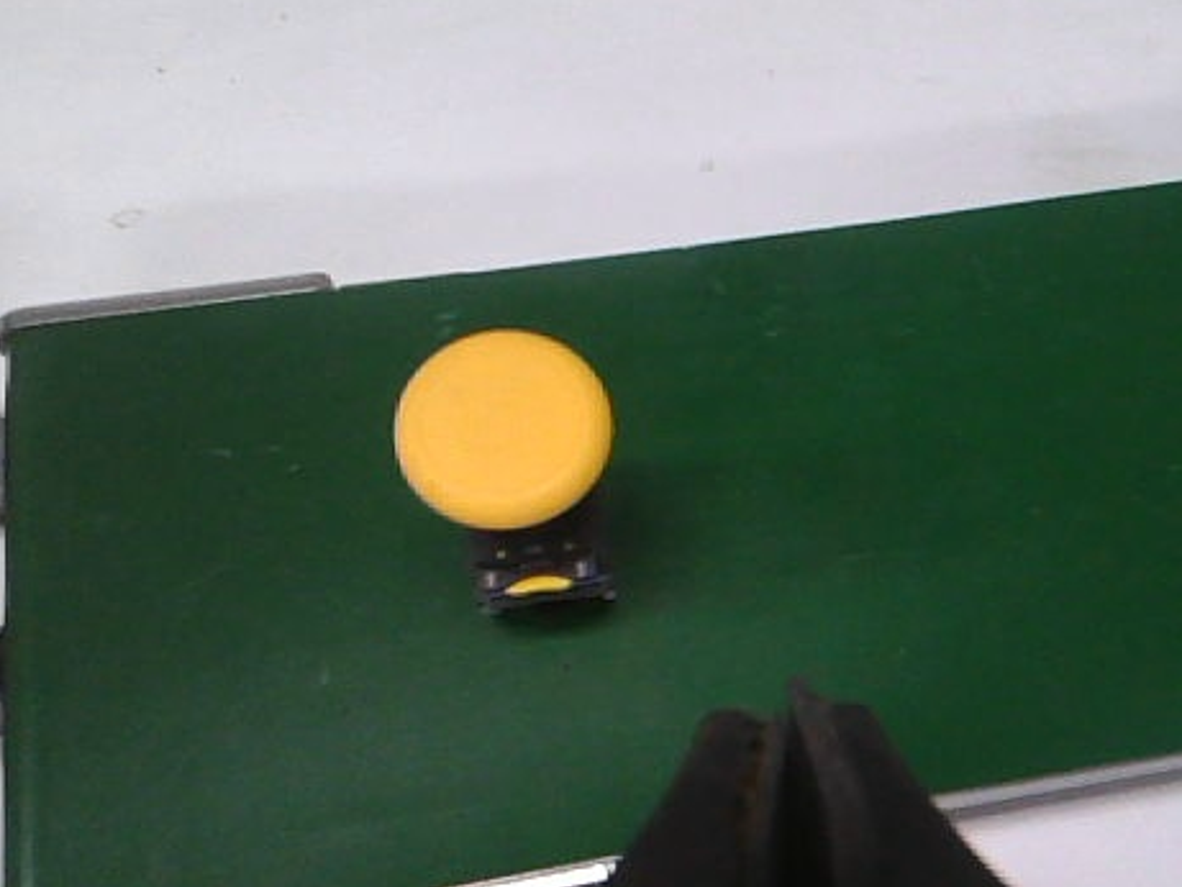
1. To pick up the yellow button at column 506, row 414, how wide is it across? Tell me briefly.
Approximately 39 mm.
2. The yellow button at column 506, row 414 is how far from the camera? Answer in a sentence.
It's roughly 233 mm from the lens.
